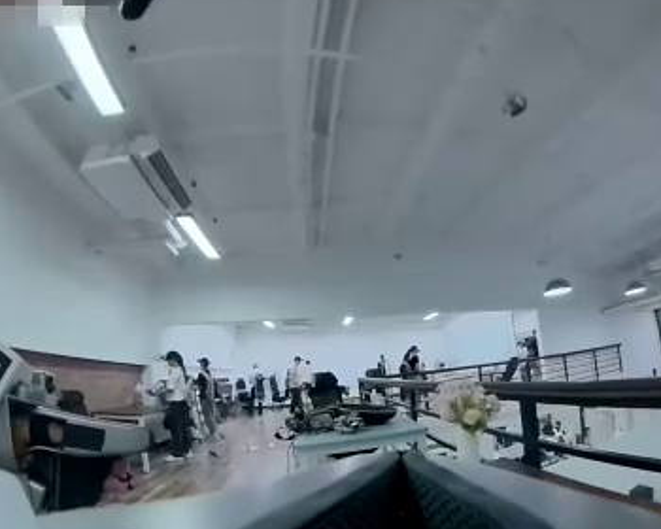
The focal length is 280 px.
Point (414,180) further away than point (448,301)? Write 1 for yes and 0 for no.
0
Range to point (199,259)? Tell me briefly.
529 centimetres, roughly.
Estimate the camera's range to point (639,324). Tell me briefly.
Roughly 387 centimetres from the viewpoint.
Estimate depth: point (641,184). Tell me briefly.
Roughly 255 centimetres.
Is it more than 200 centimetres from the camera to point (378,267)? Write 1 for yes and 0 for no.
1
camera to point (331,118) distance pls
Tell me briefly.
Point (331,118) sits about 261 centimetres away.
